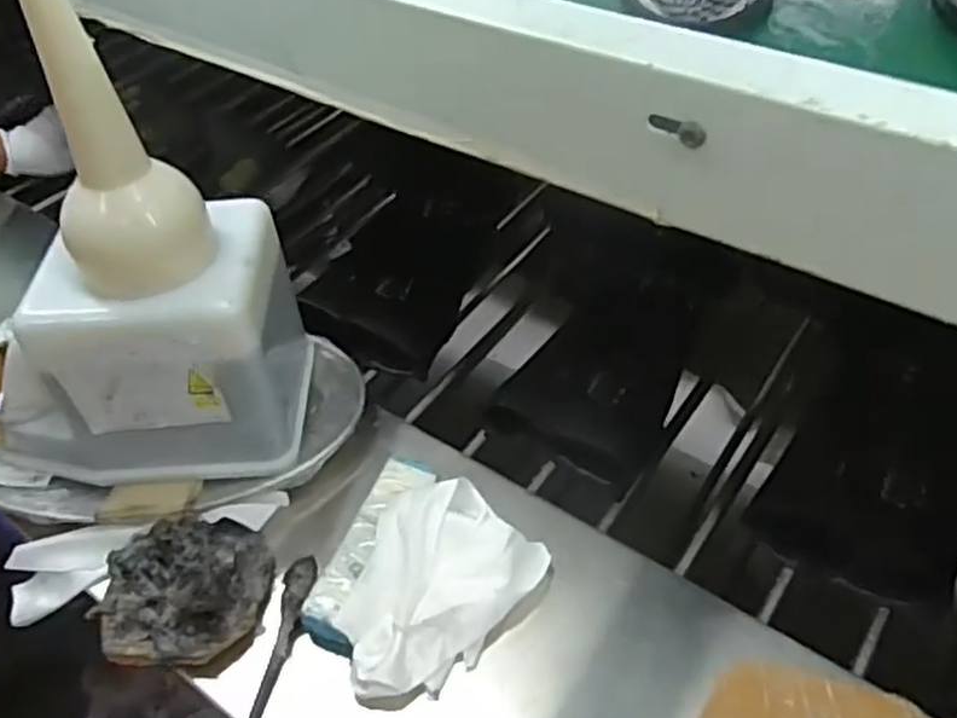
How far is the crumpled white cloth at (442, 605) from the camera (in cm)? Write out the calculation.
Opposite edges: (501, 517), (356, 696)
True span ≈ 15.0 cm
Span in the image = √((501 − 356)² + (696 − 517)²) = 230 px
Focal length ≈ 810 px
Distance = focal length × true span / span in the image = 810 × 15.0 / 230 = 52.8 cm
